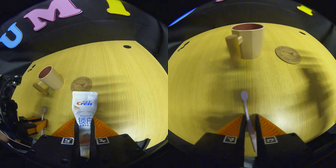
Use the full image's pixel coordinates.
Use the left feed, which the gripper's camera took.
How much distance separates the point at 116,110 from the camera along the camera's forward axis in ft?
0.667

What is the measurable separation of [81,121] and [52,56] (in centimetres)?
65.5

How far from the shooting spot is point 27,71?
0.636 m

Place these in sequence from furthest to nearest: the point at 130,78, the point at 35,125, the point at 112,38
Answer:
the point at 112,38 → the point at 130,78 → the point at 35,125

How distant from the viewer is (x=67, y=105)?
10.48 inches

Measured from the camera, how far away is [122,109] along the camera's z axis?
0.651ft

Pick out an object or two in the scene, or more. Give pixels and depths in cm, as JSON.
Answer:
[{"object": "cup", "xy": [50, 78], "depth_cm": 27.1}, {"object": "toothbrush", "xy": [43, 114], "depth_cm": 25.9}, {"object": "white toothpaste tube", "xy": [84, 107], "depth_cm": 13.1}, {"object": "round desktop", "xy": [130, 93], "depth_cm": 21.9}, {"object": "coaster", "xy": [81, 84], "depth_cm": 30.5}]

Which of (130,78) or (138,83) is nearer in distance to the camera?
(138,83)

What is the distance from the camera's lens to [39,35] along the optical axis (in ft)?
1.301

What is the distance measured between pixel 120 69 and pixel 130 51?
19.8 centimetres

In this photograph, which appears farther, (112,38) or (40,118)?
(112,38)

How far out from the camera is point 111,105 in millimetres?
218

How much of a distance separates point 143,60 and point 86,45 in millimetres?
439

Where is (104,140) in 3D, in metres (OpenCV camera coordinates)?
(0.024, 0.070, 0.058)

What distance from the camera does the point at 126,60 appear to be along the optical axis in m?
0.313

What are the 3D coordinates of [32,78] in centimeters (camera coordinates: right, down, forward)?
(-41.6, -5.4, 50.0)

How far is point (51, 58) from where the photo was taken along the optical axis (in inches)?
23.00

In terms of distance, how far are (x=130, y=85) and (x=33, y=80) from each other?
0.591 meters
